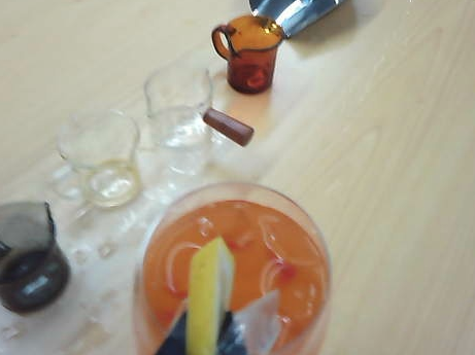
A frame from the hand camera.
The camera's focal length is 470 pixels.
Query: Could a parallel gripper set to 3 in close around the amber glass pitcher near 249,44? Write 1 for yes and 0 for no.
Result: 1
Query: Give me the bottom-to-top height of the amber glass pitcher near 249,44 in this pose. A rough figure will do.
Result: 2 in.
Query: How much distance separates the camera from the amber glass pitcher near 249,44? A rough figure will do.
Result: 18 in.
